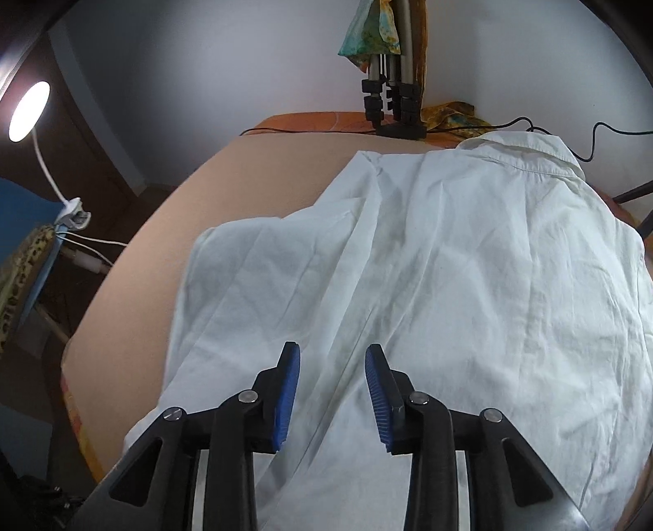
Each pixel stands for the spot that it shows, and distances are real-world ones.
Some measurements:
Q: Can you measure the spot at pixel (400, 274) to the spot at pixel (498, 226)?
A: ~3.9 inches
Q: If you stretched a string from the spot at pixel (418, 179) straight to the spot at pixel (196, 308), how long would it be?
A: ~9.3 inches
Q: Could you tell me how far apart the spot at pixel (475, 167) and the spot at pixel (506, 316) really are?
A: ~6.3 inches
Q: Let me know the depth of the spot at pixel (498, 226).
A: ~6.9 inches
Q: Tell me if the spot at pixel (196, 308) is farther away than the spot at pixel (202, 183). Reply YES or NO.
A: NO
